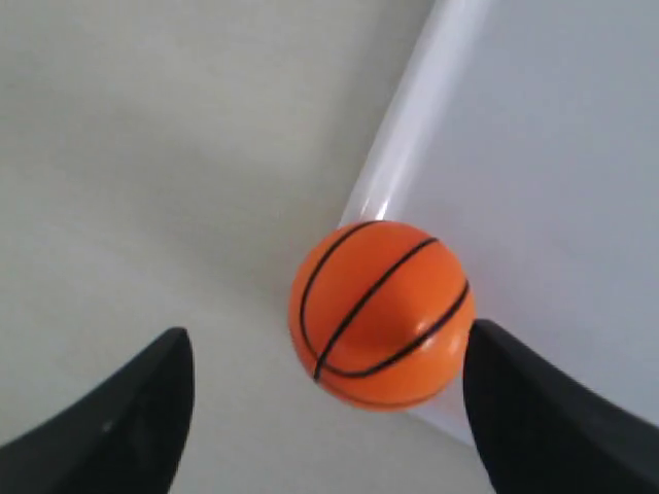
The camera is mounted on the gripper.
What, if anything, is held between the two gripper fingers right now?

Nothing, the fingers are open

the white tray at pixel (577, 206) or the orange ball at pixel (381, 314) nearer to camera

the orange ball

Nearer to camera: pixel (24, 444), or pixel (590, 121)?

pixel (24, 444)

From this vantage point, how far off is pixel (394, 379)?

0.141 meters

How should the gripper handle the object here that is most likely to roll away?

Centre the fingers on either side of it and close slowly so that it doesn't roll away.

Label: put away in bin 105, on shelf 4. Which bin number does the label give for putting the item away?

The label says it goes in bin 105.

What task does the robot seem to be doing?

Probably picking up the ball

